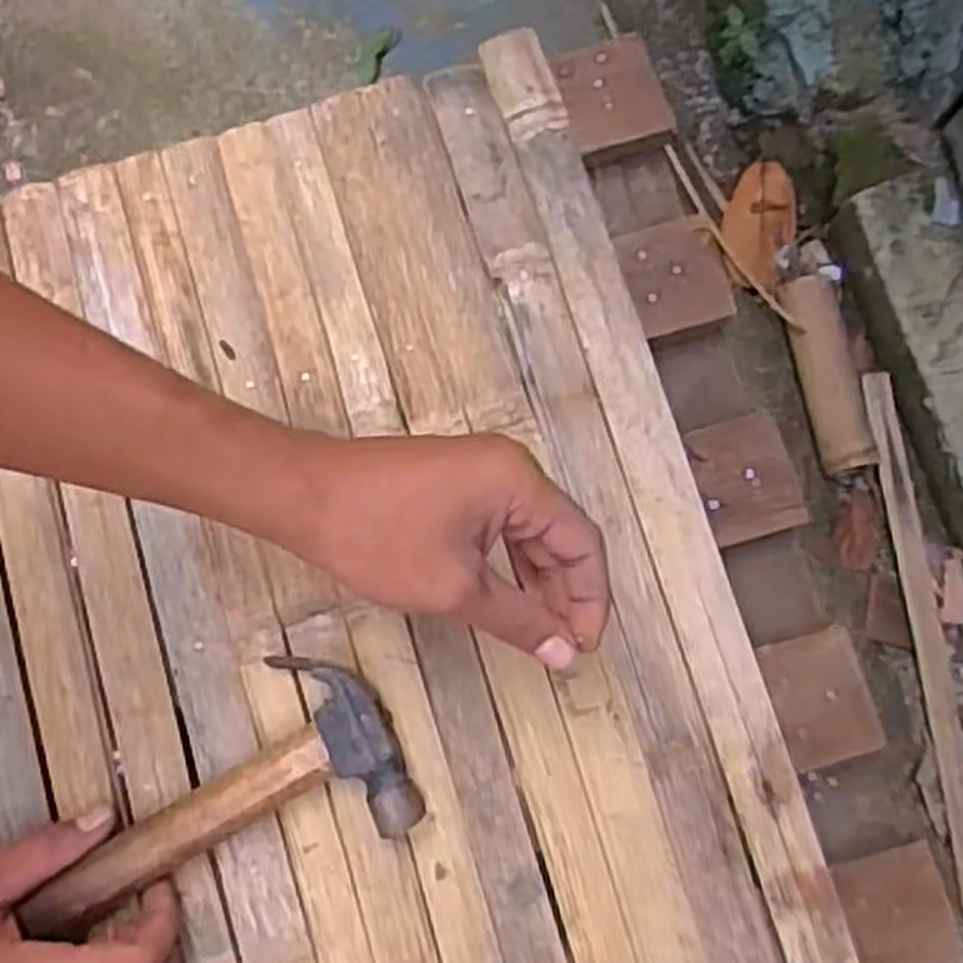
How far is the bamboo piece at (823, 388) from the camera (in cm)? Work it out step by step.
Endpoints: (802, 276), (852, 470)
Actual size ≈ 18.8 cm
Size in the image = √((852 − 802)² + (470 − 276)²) = 200 px
Focal length ≈ 1000 px
Depth = focal length × actual size ÷ size in the image = 1000 × 18.8 ÷ 200 = 94.0 cm
